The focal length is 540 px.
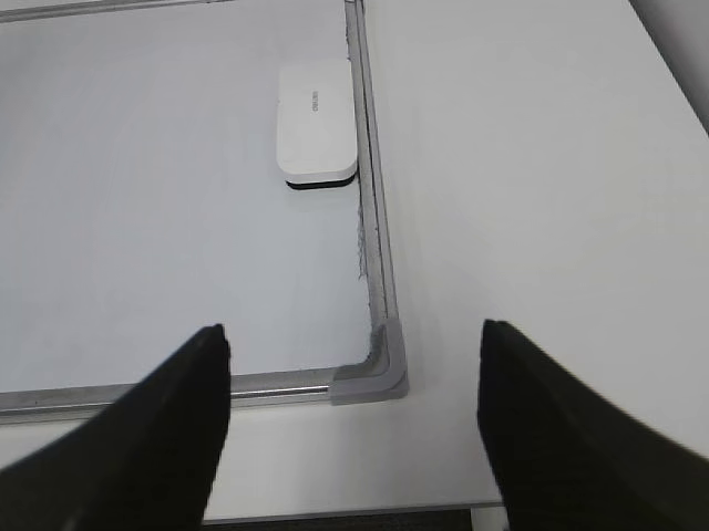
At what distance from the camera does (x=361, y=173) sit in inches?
17.01

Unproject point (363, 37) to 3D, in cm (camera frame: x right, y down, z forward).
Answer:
(0.7, -20.7, 54.1)

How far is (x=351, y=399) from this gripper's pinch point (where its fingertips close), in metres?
0.222

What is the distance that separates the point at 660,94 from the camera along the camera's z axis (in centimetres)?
46.9

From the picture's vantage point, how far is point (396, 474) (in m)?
0.313

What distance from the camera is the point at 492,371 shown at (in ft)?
0.364

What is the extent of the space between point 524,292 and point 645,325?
76 millimetres

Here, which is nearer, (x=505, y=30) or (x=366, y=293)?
(x=366, y=293)

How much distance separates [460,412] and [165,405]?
27.3 cm

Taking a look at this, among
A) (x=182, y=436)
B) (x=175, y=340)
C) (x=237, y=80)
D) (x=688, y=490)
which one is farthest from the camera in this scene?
(x=237, y=80)

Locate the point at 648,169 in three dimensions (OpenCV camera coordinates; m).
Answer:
(0.225, -0.058, 0.423)

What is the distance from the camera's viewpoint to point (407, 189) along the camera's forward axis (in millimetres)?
431

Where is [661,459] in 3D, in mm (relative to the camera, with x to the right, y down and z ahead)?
(40, 28, 72)

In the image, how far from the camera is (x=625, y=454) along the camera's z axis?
0.073 m

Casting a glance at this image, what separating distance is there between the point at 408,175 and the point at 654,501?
0.388m

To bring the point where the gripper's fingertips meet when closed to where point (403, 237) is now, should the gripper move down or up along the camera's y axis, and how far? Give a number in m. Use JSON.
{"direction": "up", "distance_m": 0.031}

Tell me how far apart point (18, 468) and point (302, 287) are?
311mm

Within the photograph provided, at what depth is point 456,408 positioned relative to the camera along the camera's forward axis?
0.331 meters

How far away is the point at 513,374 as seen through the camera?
0.099 m

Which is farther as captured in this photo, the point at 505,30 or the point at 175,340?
the point at 505,30

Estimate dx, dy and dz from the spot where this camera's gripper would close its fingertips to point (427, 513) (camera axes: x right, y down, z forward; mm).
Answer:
(40, 123, 181)

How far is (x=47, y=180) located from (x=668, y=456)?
1.625 feet

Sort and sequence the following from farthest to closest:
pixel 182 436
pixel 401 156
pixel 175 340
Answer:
pixel 401 156 → pixel 175 340 → pixel 182 436

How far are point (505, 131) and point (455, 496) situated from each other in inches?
11.45

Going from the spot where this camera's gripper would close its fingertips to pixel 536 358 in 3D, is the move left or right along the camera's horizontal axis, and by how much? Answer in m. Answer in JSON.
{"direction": "right", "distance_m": 0.034}

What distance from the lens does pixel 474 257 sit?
39.0cm

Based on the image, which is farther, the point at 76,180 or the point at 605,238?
the point at 76,180
